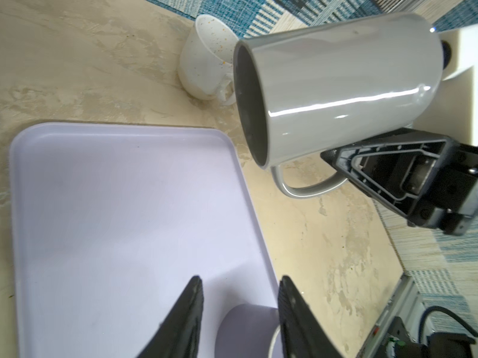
1. From the camera's view, which way, left or right, would the gripper need to slide to meet the grey mug?
right
2. To slide the grey mug toward the centre of the photo, which side of it should you push on, left or right?
right
3. Turn the image upside down: which of the handle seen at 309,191 or the speckled white cup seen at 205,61 would now appear lower?
the speckled white cup
4. If I drag the handle straight away from the speckled white cup, which way does it move in the image, left or right?
right
5. In the picture, is moving to the lilac tray seen at 133,215 from the centre a move away from or towards the left edge?
towards
6. If a scanner bar swept this photo starting at its right side, which would it pass over sooner, the speckled white cup or the handle?
the handle
